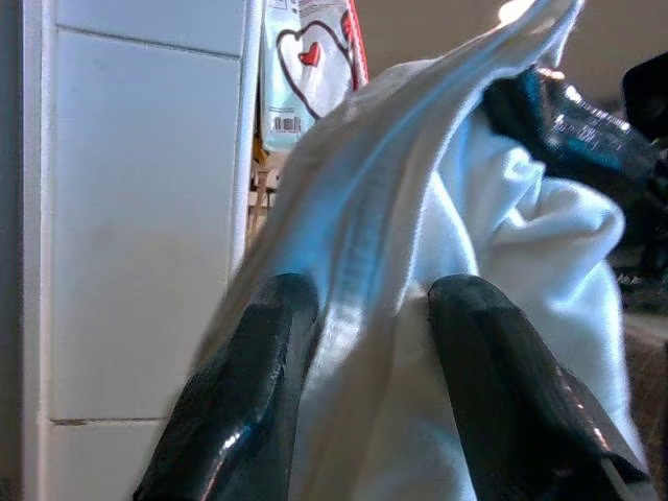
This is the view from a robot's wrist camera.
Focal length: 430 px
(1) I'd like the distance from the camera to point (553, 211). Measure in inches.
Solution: 4.5 in
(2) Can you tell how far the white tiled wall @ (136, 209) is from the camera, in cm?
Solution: 32.2 cm
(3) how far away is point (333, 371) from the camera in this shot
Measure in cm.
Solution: 9.9 cm
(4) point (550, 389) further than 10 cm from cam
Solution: no
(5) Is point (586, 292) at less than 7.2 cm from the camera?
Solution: no
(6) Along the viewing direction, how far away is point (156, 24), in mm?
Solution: 306 mm
